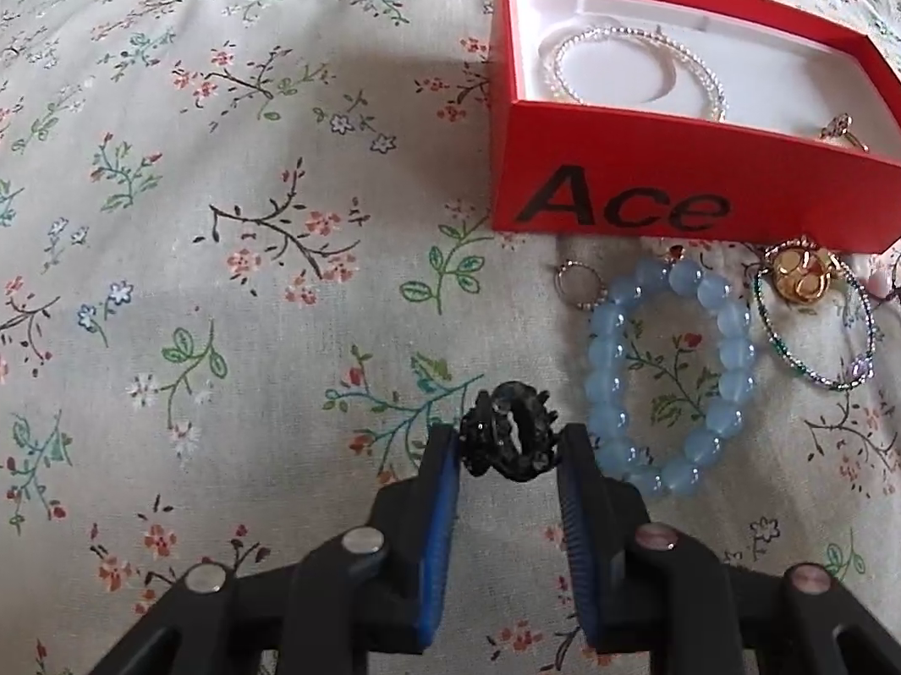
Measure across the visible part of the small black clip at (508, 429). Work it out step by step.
Real size ≈ 2.4 cm
Edge pixels: (508, 381), (508, 479)
Size in the image = 479 - 381 = 98 px
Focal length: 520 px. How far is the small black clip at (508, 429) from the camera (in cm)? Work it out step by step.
Depth = focal length × real size / size in the image = 520 × 2.4 / 98 = 12.7 cm
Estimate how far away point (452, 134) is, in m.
0.190
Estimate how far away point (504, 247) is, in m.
0.173
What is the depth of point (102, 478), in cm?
11.7
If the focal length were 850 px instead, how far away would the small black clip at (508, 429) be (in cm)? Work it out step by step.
Depth = focal length × real size / size in the image = 850 × 2.4 / 98 = 20.8 cm
